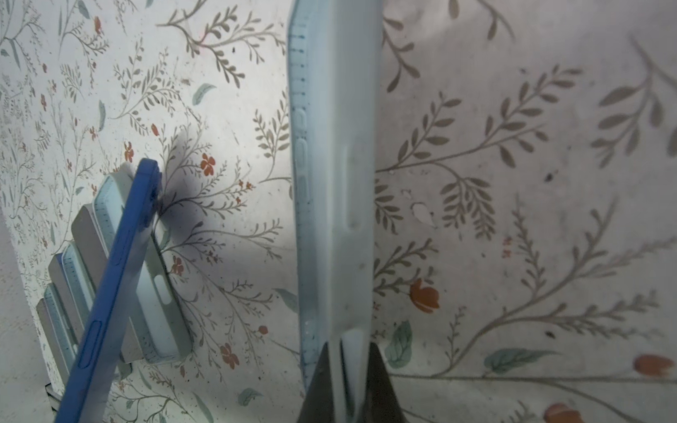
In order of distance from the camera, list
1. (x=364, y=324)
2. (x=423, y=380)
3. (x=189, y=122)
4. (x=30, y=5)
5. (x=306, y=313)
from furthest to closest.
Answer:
(x=30, y=5), (x=189, y=122), (x=306, y=313), (x=423, y=380), (x=364, y=324)

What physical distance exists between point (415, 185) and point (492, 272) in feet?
0.13

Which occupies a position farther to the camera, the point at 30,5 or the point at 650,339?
the point at 30,5

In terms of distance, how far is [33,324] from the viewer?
614 mm

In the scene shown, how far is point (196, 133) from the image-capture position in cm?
17.5

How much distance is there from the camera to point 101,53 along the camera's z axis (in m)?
0.23

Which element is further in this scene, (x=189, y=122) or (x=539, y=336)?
(x=189, y=122)

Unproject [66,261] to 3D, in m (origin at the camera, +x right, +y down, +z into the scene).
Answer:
(-0.328, 0.056, 0.355)

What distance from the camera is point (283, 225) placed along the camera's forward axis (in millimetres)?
147

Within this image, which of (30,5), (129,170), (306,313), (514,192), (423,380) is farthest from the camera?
(30,5)

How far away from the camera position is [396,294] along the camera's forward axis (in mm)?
117

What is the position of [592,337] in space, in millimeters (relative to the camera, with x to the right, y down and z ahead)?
(78, 36, 82)

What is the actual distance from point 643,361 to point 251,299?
17.1 cm

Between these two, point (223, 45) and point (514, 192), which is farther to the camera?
point (223, 45)

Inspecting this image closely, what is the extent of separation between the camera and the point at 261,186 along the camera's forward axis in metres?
0.15

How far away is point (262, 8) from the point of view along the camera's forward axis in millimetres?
129

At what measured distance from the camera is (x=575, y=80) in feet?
0.24

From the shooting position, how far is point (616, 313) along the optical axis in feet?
0.26

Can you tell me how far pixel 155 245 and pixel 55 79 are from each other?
214mm

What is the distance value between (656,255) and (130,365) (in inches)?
16.27

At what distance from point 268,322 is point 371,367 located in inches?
4.14

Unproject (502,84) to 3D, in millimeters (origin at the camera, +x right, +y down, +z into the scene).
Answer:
(51, -37, 83)
